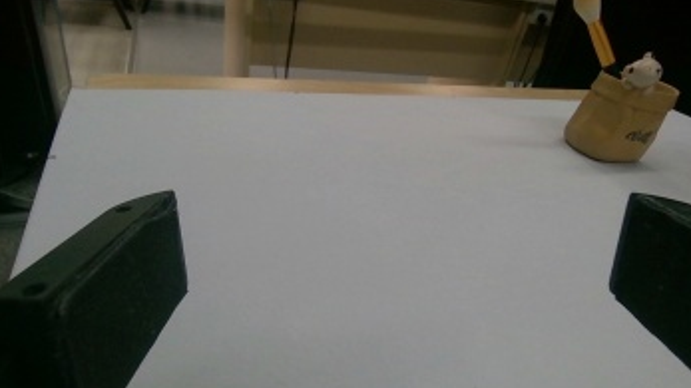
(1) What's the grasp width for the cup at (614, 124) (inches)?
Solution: Approximately 3.0 in.
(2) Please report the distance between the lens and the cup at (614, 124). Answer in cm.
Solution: The cup at (614, 124) sits about 41.9 cm away.
